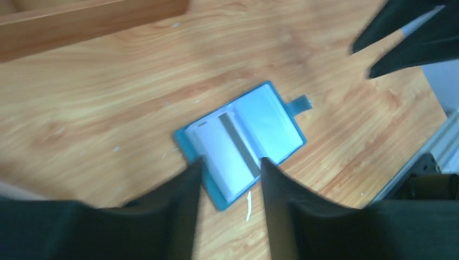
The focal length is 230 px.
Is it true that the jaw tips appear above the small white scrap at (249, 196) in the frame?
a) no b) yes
b

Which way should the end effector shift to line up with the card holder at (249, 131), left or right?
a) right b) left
a

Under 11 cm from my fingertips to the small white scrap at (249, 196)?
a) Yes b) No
b

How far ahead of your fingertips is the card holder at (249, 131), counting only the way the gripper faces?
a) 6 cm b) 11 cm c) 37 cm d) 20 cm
b

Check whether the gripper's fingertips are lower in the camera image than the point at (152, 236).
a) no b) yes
a

